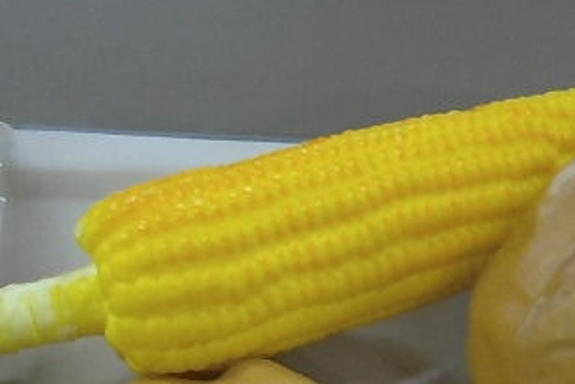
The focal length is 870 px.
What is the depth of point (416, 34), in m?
0.35
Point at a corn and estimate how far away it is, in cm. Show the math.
Pixel: (274, 251)
Opposite edges: (320, 140), (365, 323)
Size in the image = sqrt((365 - 320)^2 + (323 - 140)^2) = 188 px
Physical size: about 4.8 cm
Distance = focal length * physical size / size in the image = 870 * 4.8 / 188 = 22.2 cm
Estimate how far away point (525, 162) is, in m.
0.22
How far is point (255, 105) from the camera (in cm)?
32.2
